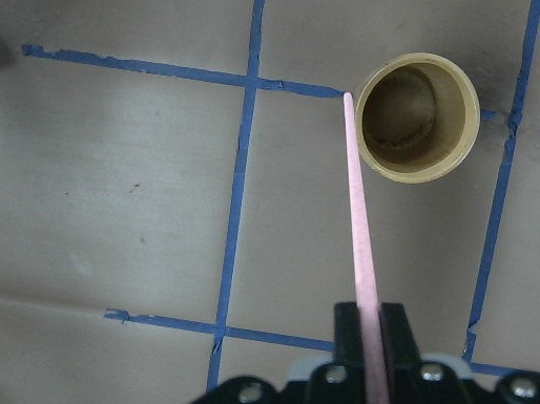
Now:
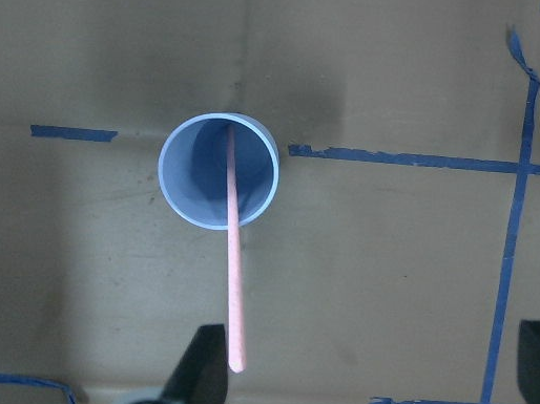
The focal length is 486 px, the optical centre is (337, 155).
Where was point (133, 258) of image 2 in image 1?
out of view
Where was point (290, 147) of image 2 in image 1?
[23, 47]
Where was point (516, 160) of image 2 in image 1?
[244, 72]
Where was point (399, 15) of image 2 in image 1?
out of view
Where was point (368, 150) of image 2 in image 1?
[97, 54]
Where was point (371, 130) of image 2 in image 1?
[100, 34]
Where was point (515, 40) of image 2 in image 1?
out of view
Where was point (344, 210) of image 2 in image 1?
[75, 114]
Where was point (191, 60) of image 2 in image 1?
out of view
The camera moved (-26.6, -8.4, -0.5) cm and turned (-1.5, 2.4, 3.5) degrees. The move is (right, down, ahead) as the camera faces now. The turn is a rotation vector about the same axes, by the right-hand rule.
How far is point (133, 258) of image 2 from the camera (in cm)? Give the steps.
Match in image 1: out of view, so can't triangulate
Depth ≈ 44.0 cm
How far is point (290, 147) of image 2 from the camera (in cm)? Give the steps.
Match in image 1: (23, 47)
Lens distortion: small
Corrected for the turn = (23, 47) rotated by (1.5, -2.4, -3.5) degrees = (-15, 51)
Disparity in x = -15 − 290 = -305 px
Pixels from centre = -15 − 337 = -352 px
Depth = (focal length × move right − pixels from centre × move ahead) / disparity = (486 × (-26.6) − (-352) × (-0.5)) / (-305) = (-12927.6 − 176) / (-305) = -13103.6 / (-305) = 43.0 cm
